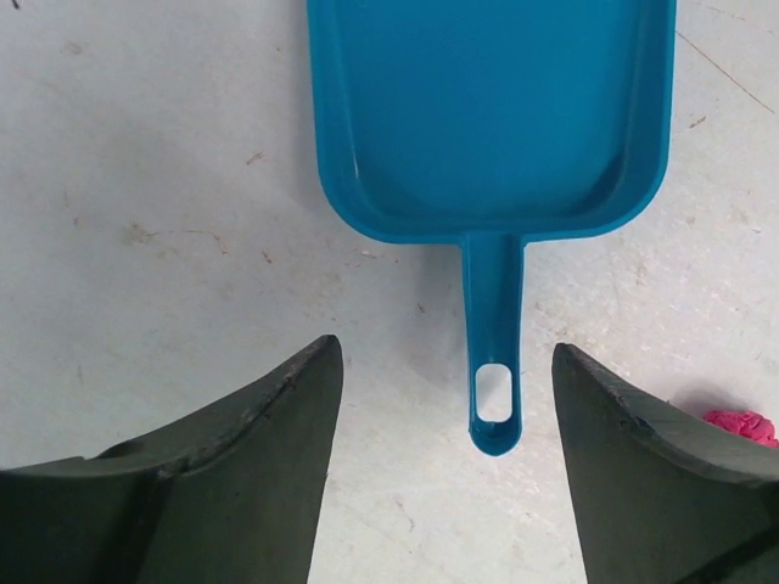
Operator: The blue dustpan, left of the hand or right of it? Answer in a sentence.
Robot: Relative to the gripper, the blue dustpan is on the right.
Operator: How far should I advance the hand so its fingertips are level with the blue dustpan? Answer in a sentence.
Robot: The forward distance from the fingertips along the gripper's pointing direction to the blue dustpan is 94 millimetres.
